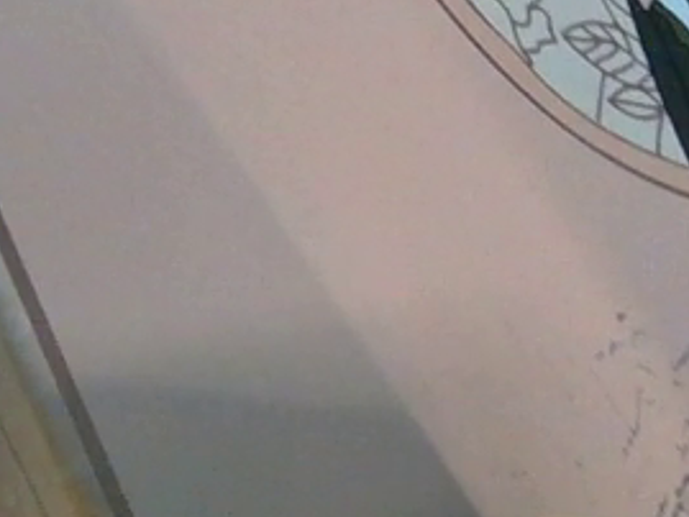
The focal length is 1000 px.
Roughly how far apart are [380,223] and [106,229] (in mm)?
29

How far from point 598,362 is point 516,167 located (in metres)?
0.023

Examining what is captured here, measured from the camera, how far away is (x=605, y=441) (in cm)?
11.0

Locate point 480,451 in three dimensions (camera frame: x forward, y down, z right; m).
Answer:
(0.102, 0.019, 0.013)

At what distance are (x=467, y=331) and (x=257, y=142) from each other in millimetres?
29

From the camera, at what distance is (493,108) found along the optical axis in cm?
11.7

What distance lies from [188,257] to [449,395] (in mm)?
30

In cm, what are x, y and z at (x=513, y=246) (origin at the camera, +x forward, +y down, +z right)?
(11.2, -0.1, 1.8)

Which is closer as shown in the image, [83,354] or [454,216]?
[83,354]

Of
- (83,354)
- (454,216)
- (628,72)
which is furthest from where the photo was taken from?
(628,72)

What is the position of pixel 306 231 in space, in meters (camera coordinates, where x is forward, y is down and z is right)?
(0.100, -0.003, -0.004)

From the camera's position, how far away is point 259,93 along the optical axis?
0.103 meters

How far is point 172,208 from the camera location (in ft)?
0.307

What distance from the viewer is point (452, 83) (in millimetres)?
116

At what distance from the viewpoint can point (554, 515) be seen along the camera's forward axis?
0.104m

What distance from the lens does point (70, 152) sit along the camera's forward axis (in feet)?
0.296

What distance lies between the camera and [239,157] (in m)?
0.099

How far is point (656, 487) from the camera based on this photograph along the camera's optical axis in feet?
0.364

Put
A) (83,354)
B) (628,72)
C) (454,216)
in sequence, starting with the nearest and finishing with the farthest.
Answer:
(83,354) < (454,216) < (628,72)

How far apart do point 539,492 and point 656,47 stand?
63 millimetres

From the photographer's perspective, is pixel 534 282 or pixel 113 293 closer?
pixel 113 293

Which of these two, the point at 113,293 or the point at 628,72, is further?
the point at 628,72
